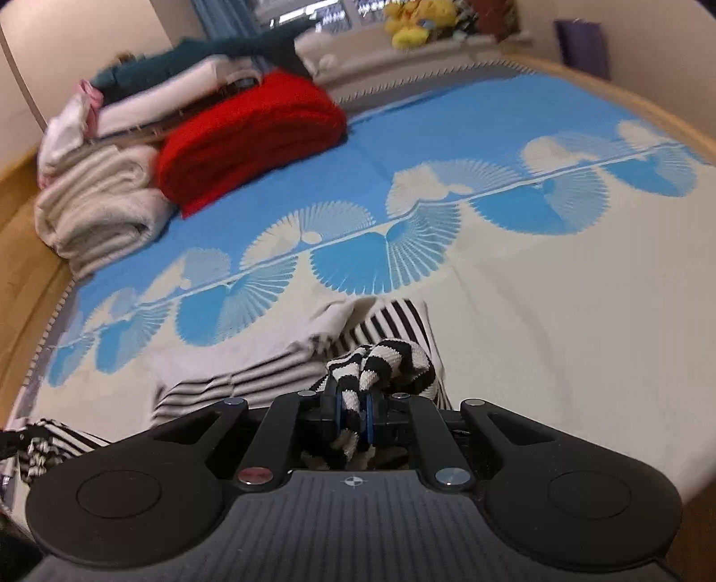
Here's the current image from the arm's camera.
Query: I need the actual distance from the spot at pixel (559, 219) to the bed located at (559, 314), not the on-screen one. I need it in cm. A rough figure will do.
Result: about 19 cm
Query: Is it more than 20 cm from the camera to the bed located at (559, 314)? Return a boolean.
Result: true
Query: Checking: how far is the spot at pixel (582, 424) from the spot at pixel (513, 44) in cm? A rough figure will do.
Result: about 153 cm
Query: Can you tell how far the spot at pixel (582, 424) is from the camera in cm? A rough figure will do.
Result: about 26 cm
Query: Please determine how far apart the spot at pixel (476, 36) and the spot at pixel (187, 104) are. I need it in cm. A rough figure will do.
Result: about 117 cm
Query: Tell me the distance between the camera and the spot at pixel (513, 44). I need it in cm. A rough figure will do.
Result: about 102 cm
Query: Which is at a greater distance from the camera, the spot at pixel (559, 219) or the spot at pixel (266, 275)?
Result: the spot at pixel (266, 275)
